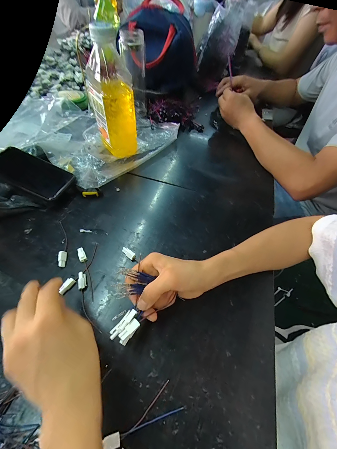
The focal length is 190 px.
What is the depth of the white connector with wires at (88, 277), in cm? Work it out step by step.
Edges: (96, 245), (92, 301)
Real size ≈ 9.0 cm
Apparent size = √((96 - 92)² + (301 - 245)²) = 56 px
Depth = focal length × real size / apparent size = 190 × 9.0 / 56 = 30.5 cm
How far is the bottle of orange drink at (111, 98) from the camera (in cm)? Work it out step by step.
Edges: (101, 22), (118, 158)
Real size ≈ 28.8 cm
Apparent size = √((118 - 101)² + (158 - 22)²) = 137 px
Depth = focal length × real size / apparent size = 190 × 28.8 / 137 = 39.9 cm
